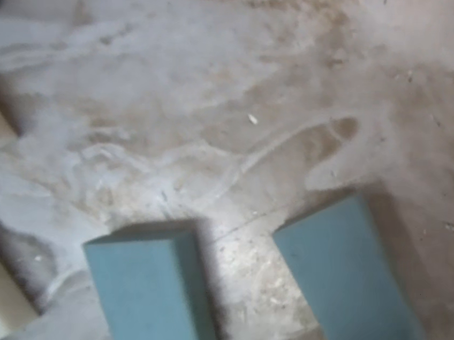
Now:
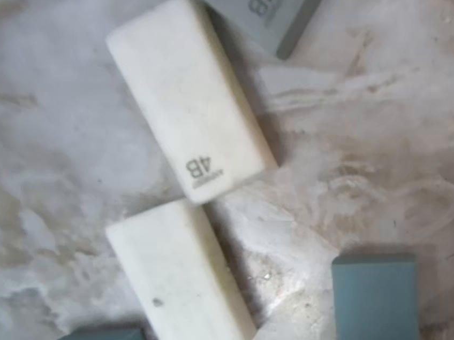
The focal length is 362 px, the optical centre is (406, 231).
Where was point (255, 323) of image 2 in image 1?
[35, 308]
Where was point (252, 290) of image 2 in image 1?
[25, 273]
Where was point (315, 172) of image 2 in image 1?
[62, 141]
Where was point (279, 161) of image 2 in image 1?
[18, 130]
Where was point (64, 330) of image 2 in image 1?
out of view
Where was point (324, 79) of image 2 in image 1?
[47, 31]
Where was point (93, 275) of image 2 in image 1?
out of view
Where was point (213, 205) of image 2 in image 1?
out of view
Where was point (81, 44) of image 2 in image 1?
out of view
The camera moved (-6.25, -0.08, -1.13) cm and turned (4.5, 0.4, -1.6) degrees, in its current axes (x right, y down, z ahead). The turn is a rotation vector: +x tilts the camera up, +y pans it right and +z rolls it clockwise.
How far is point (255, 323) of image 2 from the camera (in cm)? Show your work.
Match in image 1: (35, 308)
Lens distortion: small, but non-square pixels can throw off triangulation
Estimated depth ~ 11.6 cm
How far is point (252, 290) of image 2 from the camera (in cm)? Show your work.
Match in image 1: (25, 273)
Lens distortion: small
With the camera's turn undone = (25, 273) rotated by (-4.5, -0.4, 1.6) degrees = (14, 292)
Shift in x = 14 - 252 = -238 px
Pixels from centre = 14 - 406 = -392 px
Depth = (focal length * move right - pixels from centre * move ahead) / shift = (362 * (-6.25) - (-392) * (-1.13)) / (-238) = (-2262.5 - 442.96) / (-238) = -2705.46 / (-238) = 11.4 cm
